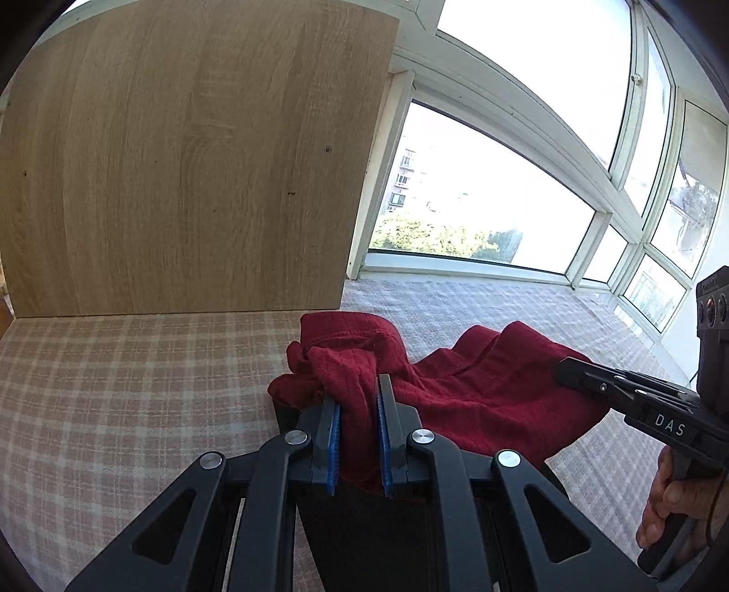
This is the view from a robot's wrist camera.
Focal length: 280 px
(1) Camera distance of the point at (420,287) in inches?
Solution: 19.5 inches.
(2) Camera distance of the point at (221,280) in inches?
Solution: 11.9 inches.
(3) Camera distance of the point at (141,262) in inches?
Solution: 9.7 inches.
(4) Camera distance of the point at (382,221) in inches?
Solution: 18.9 inches.
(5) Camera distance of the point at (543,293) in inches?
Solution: 26.6 inches.
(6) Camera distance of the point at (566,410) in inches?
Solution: 5.4 inches.
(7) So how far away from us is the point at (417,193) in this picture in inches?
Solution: 18.5 inches.
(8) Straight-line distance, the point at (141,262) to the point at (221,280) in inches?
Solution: 4.1 inches.
